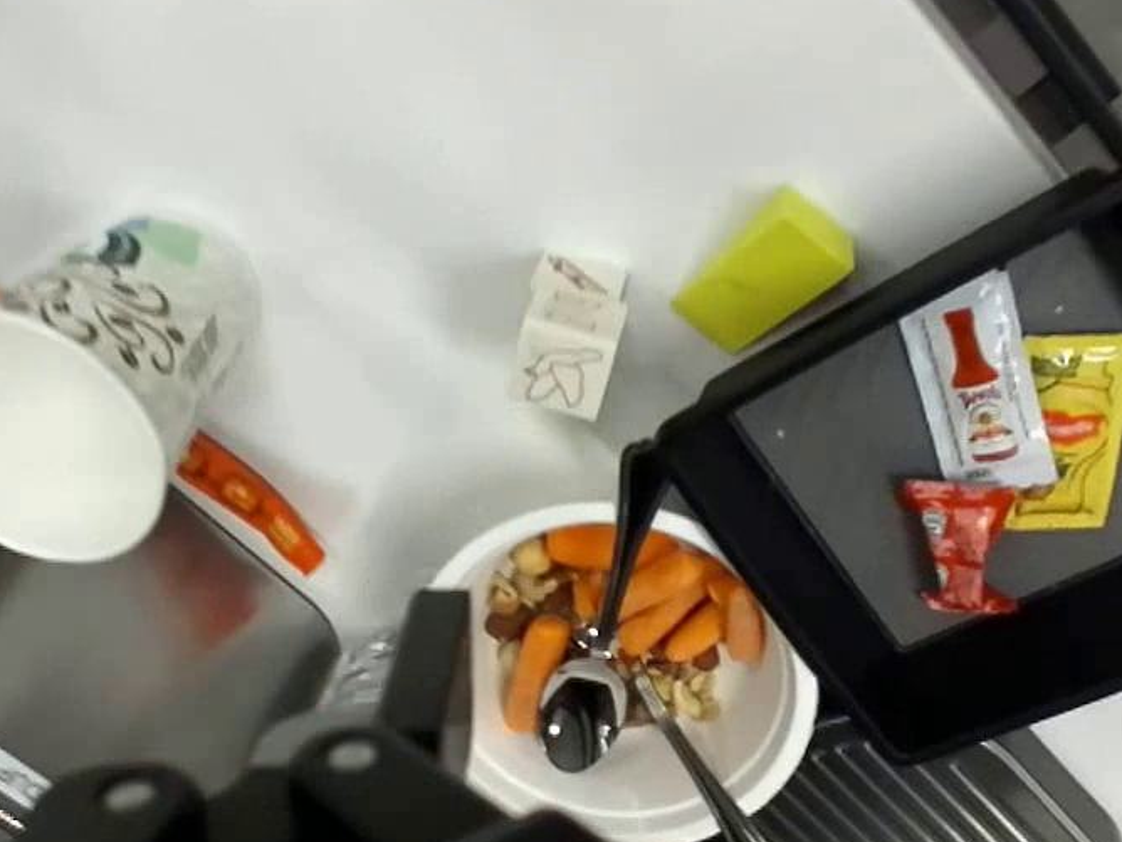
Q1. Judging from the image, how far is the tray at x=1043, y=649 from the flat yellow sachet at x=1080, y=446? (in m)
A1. ~0.080 meters

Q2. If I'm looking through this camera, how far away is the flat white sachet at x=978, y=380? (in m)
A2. ~0.412 meters

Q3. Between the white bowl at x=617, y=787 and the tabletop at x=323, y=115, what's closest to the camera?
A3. The tabletop

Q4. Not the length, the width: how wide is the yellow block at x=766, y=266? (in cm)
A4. ~3.4 centimeters

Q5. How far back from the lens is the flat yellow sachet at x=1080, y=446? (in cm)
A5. ~41.9 centimeters

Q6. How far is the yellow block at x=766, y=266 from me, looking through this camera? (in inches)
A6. ~16.0 inches

